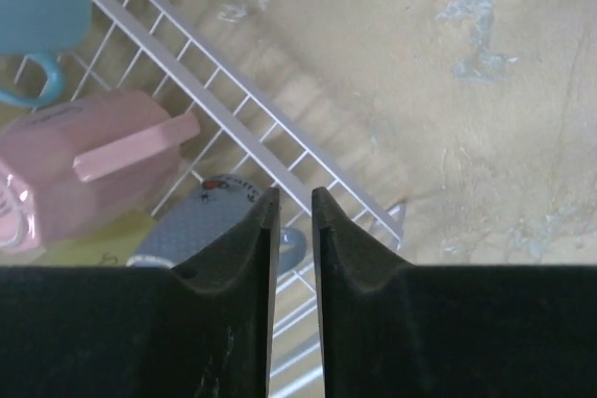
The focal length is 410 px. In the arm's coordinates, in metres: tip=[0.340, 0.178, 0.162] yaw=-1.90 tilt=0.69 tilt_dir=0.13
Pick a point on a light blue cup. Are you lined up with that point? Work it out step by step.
Light blue cup: at (19, 6)
Where the gripper would land, going straight down: (373, 116)
Gap right in the picture: about -0.188 m
Gap up in the picture: about 0.074 m
Picture right, in the arm's axes = (cos(yaw), sin(yaw)) = (cos(-1.90), sin(-1.90)) = (-0.323, -0.946)
Picture up, in the arm's axes = (-sin(yaw), cos(yaw)) = (0.946, -0.323)
Move = gap right * picture right + gap up * picture up = -0.188 * (-0.323, -0.946) + 0.074 * (0.946, -0.323) = (0.131, 0.154) m
Target = tip + move = (0.340, 0.178) + (0.131, 0.154) = (0.471, 0.332) m
Length of the move = sqrt(0.131^2 + 0.154^2) = 0.202 m
Lined up (within 0.02 m)? 0.202 >= 0.02, so no
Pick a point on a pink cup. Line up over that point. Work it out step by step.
Pink cup: at (70, 166)
Where the gripper would land, going straight down: (373, 116)
Gap right in the picture: about -0.143 m
Gap up in the picture: about -0.012 m
Picture right, in the arm's axes = (cos(yaw), sin(yaw)) = (cos(-1.90), sin(-1.90)) = (-0.323, -0.946)
Picture up, in the arm's axes = (-sin(yaw), cos(yaw)) = (0.946, -0.323)
Move = gap right * picture right + gap up * picture up = -0.143 * (-0.323, -0.946) + (-0.012) * (0.946, -0.323) = (0.035, 0.139) m
Target = tip + move = (0.340, 0.178) + (0.035, 0.139) = (0.375, 0.317) m
Length of the move = sqrt(0.035^2 + 0.139^2) = 0.143 m
Lined up before the move (within 0.02 m)? 0.143 >= 0.02, so no
